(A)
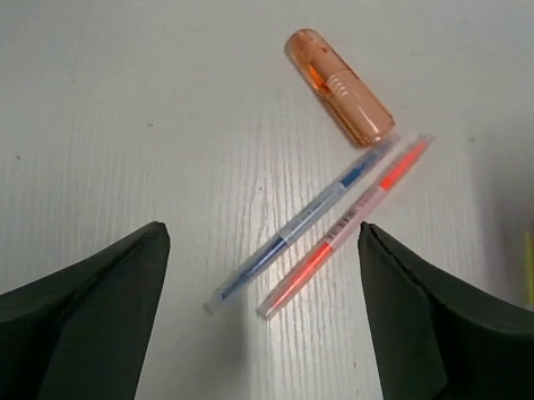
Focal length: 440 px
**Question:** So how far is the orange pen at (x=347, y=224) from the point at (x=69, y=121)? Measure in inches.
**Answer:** Roughly 6.5 in.

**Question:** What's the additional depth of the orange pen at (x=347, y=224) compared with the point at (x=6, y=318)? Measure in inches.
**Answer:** 7.2 in farther.

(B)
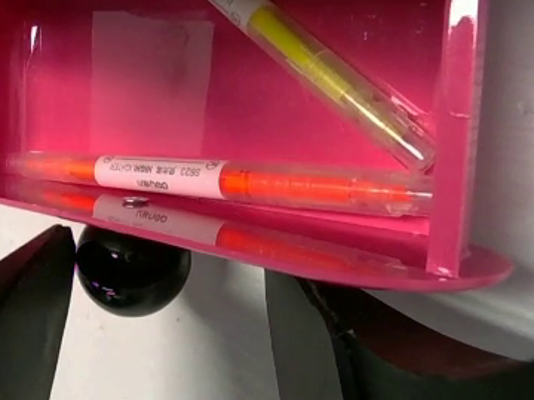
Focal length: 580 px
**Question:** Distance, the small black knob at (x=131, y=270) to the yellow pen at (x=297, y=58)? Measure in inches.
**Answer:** About 2.6 in apart.

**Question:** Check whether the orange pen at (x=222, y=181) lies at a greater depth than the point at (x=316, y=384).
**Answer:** yes

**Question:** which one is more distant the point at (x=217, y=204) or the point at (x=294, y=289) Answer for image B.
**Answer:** The point at (x=217, y=204) is the farther one.

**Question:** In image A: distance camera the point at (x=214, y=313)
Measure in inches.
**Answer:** Maybe 9.2 in.

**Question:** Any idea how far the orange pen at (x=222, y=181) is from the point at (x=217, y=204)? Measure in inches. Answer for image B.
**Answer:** That's roughly 0.3 in.

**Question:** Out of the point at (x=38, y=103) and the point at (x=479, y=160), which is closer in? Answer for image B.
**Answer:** Pretty sure it's the point at (x=479, y=160).

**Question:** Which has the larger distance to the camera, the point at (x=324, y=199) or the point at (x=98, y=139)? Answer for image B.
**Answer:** The point at (x=98, y=139) is deeper.

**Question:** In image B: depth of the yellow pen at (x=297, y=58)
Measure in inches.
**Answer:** The yellow pen at (x=297, y=58) sits about 5.4 in away.

